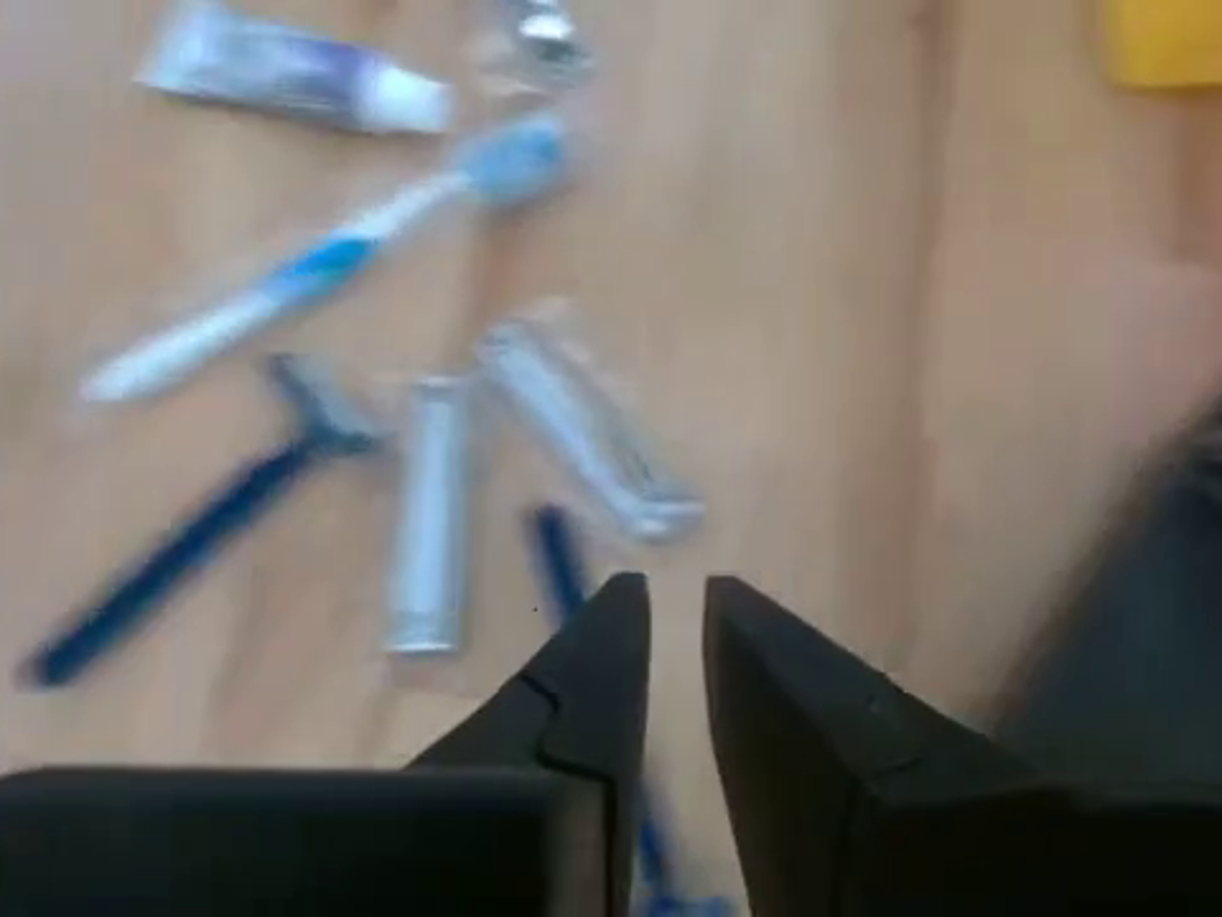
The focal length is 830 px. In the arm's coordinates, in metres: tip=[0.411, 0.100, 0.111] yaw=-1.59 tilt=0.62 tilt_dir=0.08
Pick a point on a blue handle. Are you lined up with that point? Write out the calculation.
Blue handle: pixel (118, 615)
Going straight down, the gripper lands at: (681, 642)
Offset right in the picture ≈ -0.153 m
Offset up in the picture ≈ 0.006 m
Picture right, in the arm's axes = (cos(yaw), sin(yaw)) = (cos(-1.59), sin(-1.59)) = (-0.019, -1.000)
Picture up, in the arm's axes = (-sin(yaw), cos(yaw)) = (1.000, -0.019)
Move = offset right × picture right + offset up × picture up = -0.153 × (-0.019, -1.000) + 0.006 × (1.000, -0.019) = (0.009, 0.153) m
Target = tip + move = (0.411, 0.100) + (0.009, 0.153) = (0.420, 0.253) m
Length of the move = √(0.009² + 0.153²) = 0.153 m
Lined up (within 0.02 m)? 0.153 ≥ 0.02, so no
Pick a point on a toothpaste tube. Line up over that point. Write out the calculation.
Toothpaste tube: pixel (230, 59)
Going straight down, the gripper lands at: (681, 642)
Offset right in the picture ≈ -0.139 m
Offset up in the picture ≈ 0.178 m
Picture right, in the arm's axes = (cos(yaw), sin(yaw)) = (cos(-1.59), sin(-1.59)) = (-0.019, -1.000)
Picture up, in the arm's axes = (-sin(yaw), cos(yaw)) = (1.000, -0.019)
Move = offset right × picture right + offset up × picture up = -0.139 × (-0.019, -1.000) + 0.178 × (1.000, -0.019) = (0.181, 0.136) m
Target = tip + move = (0.411, 0.100) + (0.181, 0.136) = (0.592, 0.236) m
Length of the move = √(0.181² + 0.136²) = 0.226 m
Already lined up (within 0.02 m)? 0.226 ≥ 0.02, so no
